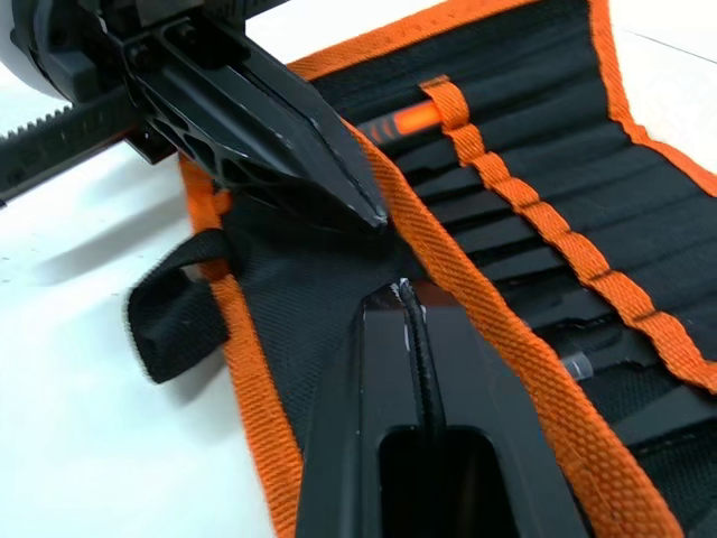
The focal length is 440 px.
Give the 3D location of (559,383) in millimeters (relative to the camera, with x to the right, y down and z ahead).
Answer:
(41, 24, 90)

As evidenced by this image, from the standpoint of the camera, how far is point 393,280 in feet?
0.381

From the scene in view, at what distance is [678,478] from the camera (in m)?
0.084

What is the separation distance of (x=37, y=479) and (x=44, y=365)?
29 mm

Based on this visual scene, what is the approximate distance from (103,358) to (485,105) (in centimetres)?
13.7

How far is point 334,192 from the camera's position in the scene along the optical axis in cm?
10.1

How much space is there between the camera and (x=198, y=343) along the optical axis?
0.348 ft

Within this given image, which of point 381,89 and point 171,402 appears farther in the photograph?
point 381,89

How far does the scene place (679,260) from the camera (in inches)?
4.55

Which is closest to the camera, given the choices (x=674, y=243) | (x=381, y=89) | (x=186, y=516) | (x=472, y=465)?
(x=472, y=465)

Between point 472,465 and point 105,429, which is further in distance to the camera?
point 105,429

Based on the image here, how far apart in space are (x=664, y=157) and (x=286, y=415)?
0.459 ft

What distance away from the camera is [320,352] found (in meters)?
0.104

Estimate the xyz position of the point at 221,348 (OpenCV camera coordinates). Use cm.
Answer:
(-3.5, 2.1, 11.2)

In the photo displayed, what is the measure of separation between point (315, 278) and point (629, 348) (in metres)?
0.077

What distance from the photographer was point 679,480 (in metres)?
0.083

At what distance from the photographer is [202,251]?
0.380 ft

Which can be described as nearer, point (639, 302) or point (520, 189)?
point (639, 302)

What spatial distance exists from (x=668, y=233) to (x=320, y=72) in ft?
0.385

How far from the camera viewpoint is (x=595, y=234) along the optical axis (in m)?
0.122

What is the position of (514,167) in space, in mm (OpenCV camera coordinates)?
(49, -31, 138)

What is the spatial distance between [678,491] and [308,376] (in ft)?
0.248

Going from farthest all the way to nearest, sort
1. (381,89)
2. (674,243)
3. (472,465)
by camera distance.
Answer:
(381,89), (674,243), (472,465)
